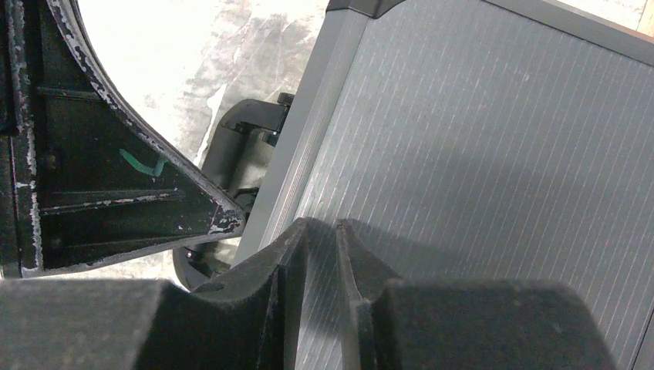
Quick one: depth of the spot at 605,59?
0.15 meters.
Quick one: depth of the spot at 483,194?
0.15 meters.
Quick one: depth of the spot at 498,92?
0.15 meters.
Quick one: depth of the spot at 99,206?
0.12 meters.
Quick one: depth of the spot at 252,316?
0.06 meters.
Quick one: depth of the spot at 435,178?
0.15 meters.
